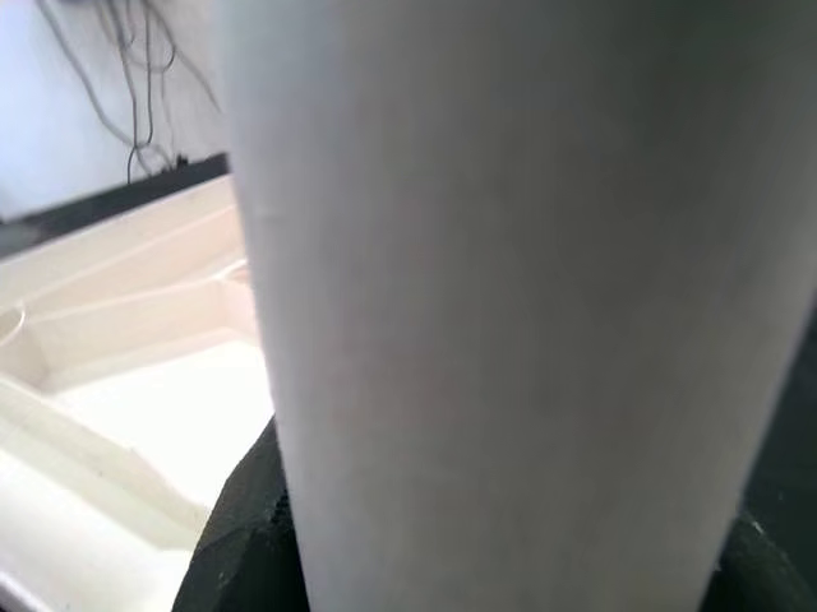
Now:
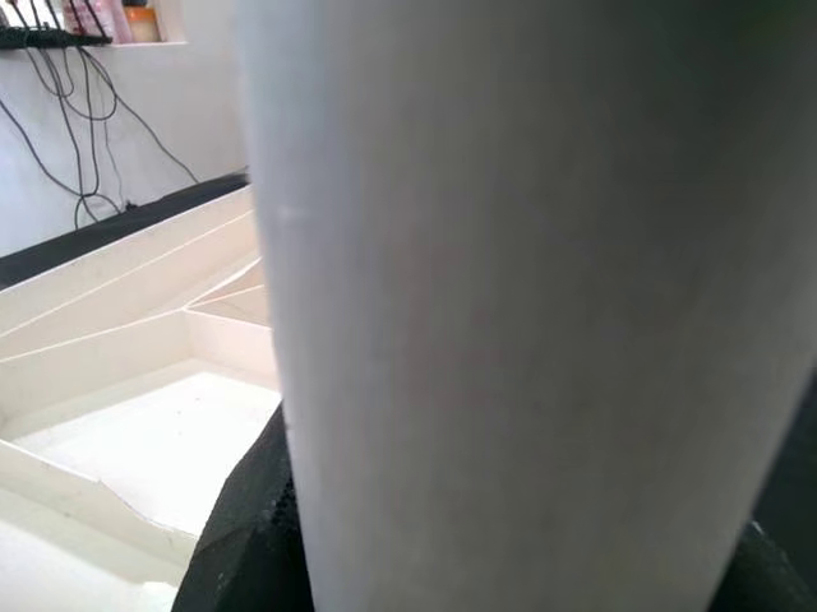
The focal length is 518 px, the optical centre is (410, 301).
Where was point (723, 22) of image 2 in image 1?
out of view
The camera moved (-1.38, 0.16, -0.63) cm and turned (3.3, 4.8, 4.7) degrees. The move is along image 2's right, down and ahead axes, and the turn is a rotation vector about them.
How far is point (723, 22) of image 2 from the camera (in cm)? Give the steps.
Match in image 1: out of view, so can't triangulate
Estimated depth ≈ 3.5 cm
